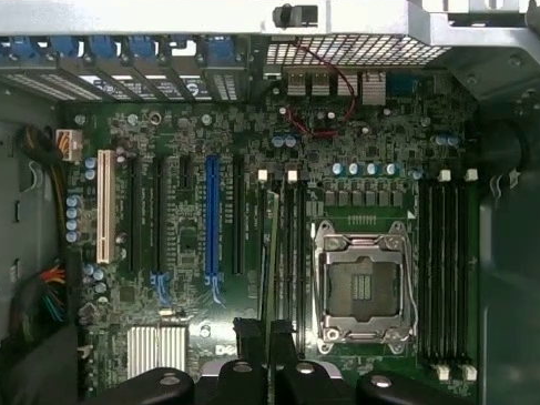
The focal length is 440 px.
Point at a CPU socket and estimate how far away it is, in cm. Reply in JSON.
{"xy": [363, 300], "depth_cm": 33.6}
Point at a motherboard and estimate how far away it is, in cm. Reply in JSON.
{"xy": [326, 219], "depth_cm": 34.0}
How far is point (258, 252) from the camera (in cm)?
33.9
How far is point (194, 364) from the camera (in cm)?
33.9
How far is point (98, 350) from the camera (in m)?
0.341
